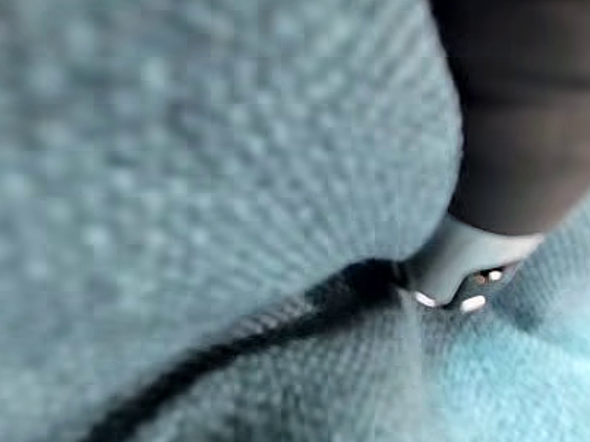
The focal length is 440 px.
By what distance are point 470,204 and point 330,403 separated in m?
0.04

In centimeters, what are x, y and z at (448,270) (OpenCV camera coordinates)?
(2.9, 0.9, 8.2)

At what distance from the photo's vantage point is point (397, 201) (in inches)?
2.47

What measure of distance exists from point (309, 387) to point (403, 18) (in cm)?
5.0

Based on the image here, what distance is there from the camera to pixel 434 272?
0.08m

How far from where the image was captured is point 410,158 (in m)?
0.06

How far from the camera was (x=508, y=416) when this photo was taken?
8.5 cm

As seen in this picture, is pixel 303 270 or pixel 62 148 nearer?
pixel 62 148

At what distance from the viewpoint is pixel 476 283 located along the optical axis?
0.273 feet

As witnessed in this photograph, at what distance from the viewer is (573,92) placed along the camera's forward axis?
5.7 cm

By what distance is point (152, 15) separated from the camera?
3.8cm

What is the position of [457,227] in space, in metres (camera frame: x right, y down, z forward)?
(0.029, 0.001, 0.076)

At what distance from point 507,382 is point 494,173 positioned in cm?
4.6

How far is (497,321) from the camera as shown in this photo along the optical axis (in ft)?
0.30

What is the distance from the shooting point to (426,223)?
0.07 meters

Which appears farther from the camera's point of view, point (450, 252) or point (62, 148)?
point (450, 252)

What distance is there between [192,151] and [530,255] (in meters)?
0.07

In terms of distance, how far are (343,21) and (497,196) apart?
4.1 centimetres

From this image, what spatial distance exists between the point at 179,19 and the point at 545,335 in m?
0.10

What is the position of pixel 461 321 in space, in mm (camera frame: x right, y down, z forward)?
(35, 21, 91)
